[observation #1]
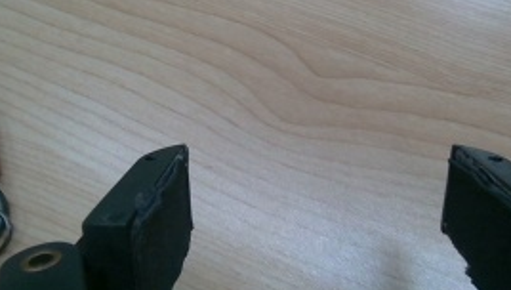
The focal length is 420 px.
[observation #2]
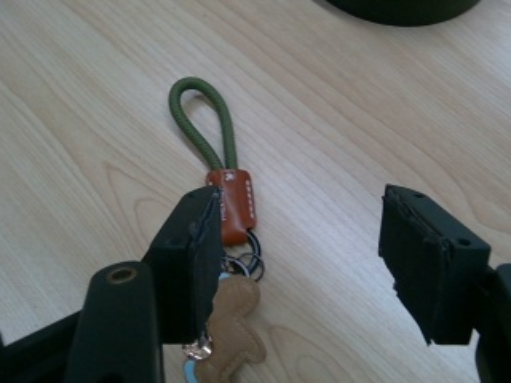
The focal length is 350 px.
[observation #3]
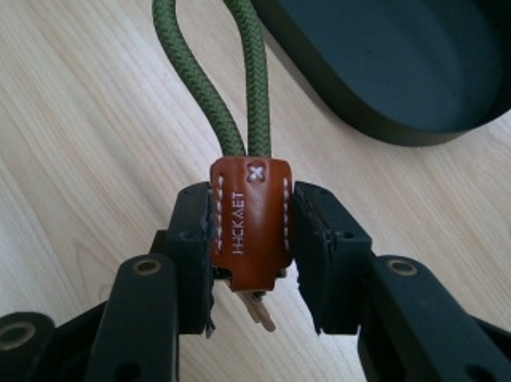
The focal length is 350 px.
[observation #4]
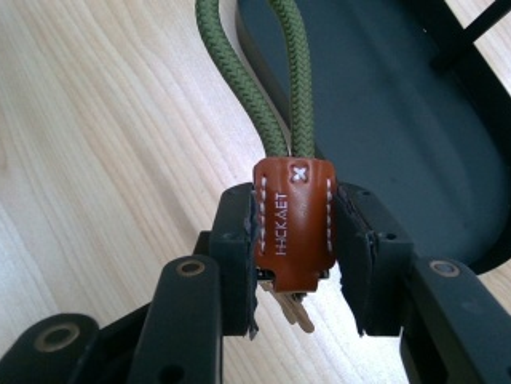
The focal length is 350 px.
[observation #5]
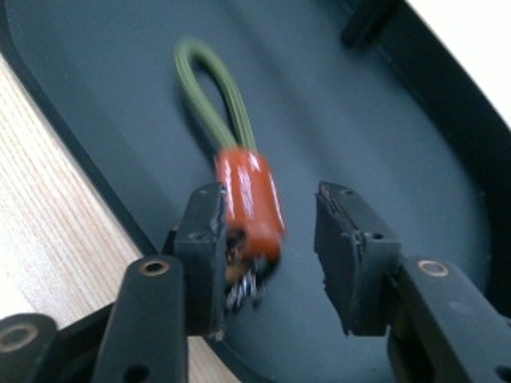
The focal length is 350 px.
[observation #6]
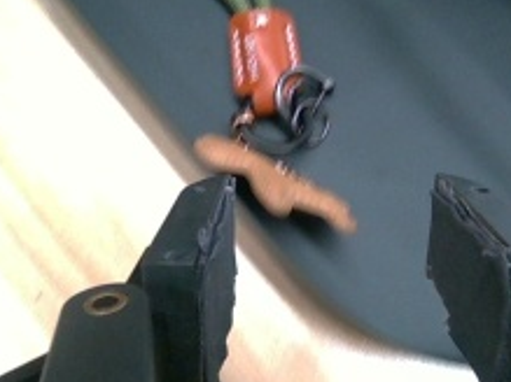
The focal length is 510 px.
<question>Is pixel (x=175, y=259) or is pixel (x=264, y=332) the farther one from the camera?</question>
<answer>pixel (x=264, y=332)</answer>
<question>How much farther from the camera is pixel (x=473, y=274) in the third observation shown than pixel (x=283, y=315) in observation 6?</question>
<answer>2.5 in</answer>
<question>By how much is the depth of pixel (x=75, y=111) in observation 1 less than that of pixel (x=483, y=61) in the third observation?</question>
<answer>4.0 in</answer>
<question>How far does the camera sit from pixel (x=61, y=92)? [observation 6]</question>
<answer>7.8 in</answer>
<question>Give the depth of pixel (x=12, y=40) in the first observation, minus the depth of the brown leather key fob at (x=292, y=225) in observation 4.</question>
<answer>3.6 in</answer>
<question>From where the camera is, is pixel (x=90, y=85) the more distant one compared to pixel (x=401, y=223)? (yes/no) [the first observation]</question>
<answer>yes</answer>
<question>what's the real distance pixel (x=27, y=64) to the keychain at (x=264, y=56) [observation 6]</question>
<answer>3.6 in</answer>
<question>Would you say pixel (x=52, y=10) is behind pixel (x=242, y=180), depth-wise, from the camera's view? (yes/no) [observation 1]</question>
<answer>yes</answer>
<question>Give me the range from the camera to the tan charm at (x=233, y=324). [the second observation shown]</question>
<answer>6.4 in</answer>
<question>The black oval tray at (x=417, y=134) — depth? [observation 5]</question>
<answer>7.0 in</answer>
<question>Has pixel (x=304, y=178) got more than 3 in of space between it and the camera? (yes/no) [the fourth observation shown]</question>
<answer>yes</answer>
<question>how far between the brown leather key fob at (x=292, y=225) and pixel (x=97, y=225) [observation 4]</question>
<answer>7.0 in</answer>
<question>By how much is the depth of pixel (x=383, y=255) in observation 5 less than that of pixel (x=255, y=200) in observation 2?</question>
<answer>4.7 in</answer>
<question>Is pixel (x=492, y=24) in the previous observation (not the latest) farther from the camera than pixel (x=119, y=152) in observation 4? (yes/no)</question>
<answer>no</answer>
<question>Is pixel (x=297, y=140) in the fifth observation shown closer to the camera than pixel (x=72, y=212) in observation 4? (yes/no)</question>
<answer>yes</answer>
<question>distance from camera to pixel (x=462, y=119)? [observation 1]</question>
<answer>5.9 in</answer>
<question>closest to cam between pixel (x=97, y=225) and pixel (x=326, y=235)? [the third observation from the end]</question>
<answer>pixel (x=326, y=235)</answer>
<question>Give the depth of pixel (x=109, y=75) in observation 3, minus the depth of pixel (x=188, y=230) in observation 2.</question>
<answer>5.5 in</answer>
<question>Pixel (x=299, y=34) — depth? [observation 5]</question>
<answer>7.1 in</answer>
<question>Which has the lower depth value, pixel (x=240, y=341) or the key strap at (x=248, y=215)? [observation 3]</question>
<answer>the key strap at (x=248, y=215)</answer>
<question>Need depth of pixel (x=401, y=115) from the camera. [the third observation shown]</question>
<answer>9.7 in</answer>
